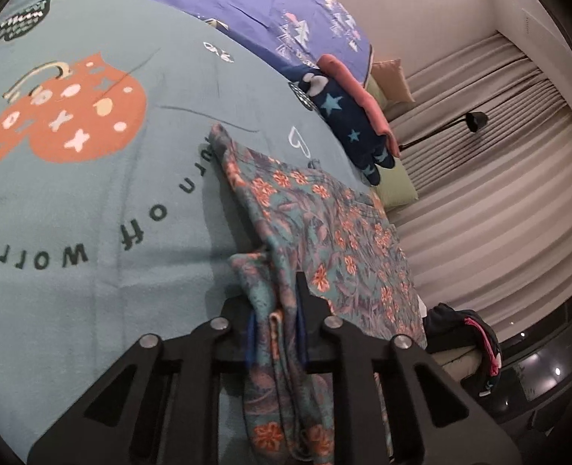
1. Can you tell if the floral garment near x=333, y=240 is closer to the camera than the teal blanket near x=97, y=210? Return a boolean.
False
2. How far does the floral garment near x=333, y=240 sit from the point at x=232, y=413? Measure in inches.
5.7in
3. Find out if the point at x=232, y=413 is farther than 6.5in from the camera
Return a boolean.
False
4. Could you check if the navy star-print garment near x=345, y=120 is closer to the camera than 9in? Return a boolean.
False
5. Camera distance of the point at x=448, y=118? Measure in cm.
119.7cm
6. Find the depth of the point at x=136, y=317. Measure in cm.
7.8cm
